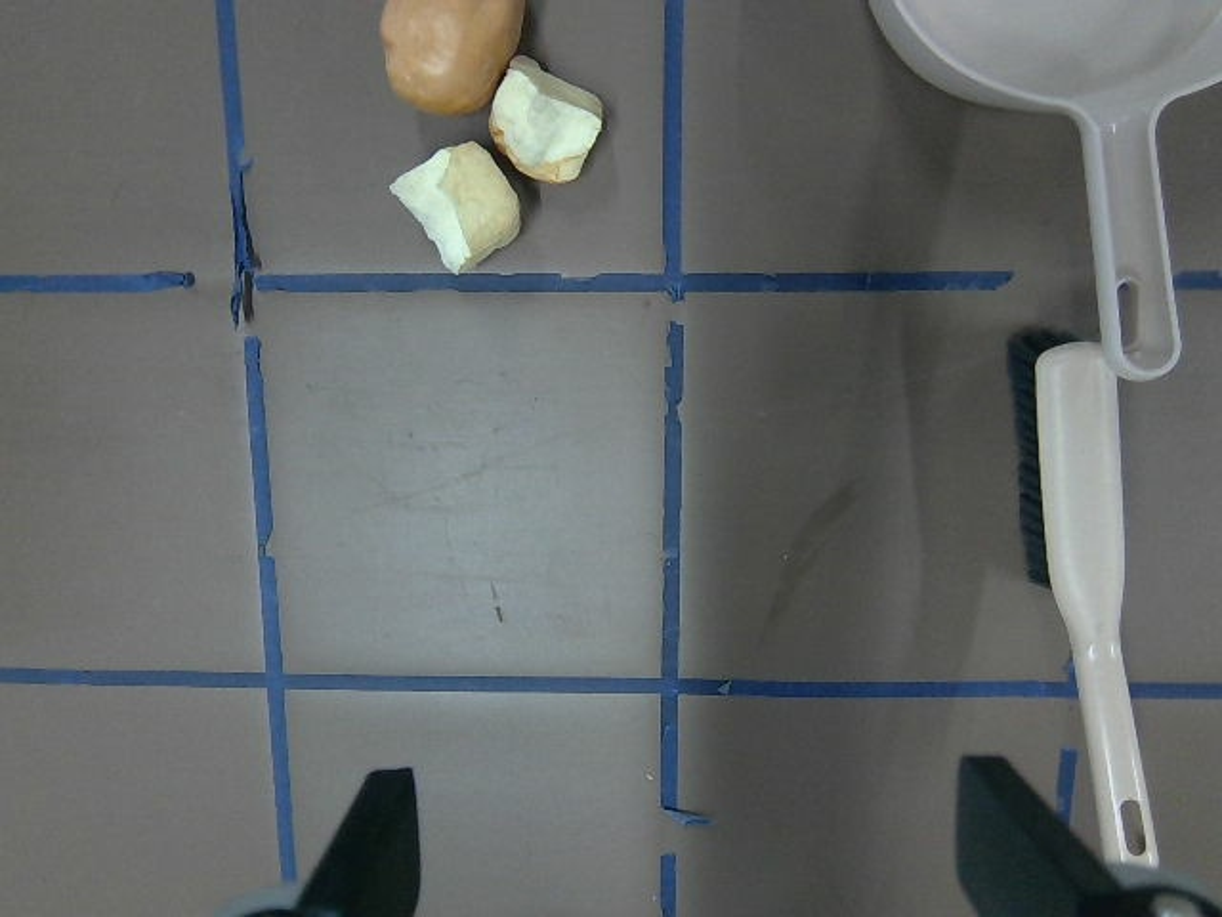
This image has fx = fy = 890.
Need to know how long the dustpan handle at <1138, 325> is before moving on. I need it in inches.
4.8 inches.
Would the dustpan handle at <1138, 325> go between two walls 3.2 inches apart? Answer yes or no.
Yes.
